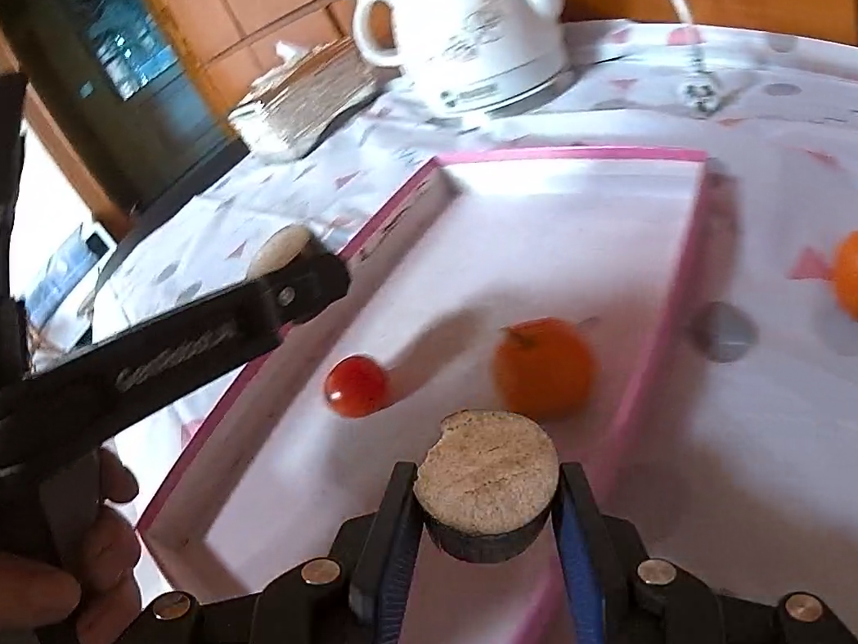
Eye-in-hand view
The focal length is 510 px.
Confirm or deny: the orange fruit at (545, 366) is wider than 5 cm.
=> no
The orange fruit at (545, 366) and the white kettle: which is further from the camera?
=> Out of the orange fruit at (545, 366) and the white kettle, the one further from the camera is the white kettle.
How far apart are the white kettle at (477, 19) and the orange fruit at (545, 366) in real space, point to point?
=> A string stretched from the white kettle at (477, 19) to the orange fruit at (545, 366) would measure 32.3 cm.
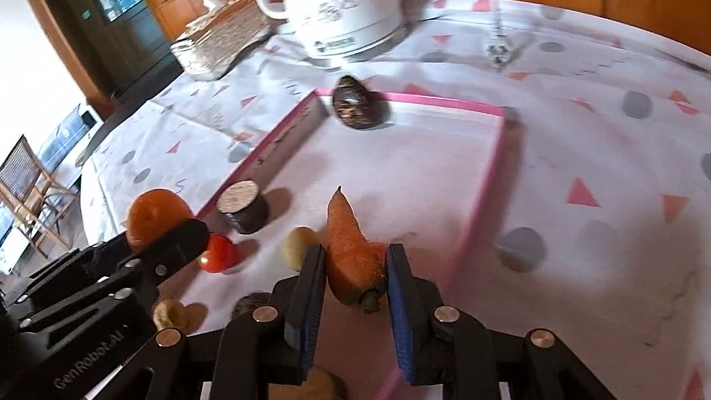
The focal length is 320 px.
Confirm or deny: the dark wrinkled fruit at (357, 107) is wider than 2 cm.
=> yes
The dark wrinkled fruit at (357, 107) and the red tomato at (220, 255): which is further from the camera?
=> Out of the dark wrinkled fruit at (357, 107) and the red tomato at (220, 255), the one further from the camera is the dark wrinkled fruit.
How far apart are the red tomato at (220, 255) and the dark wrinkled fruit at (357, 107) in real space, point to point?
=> A string stretched from the red tomato at (220, 255) to the dark wrinkled fruit at (357, 107) would measure 15.6 cm.
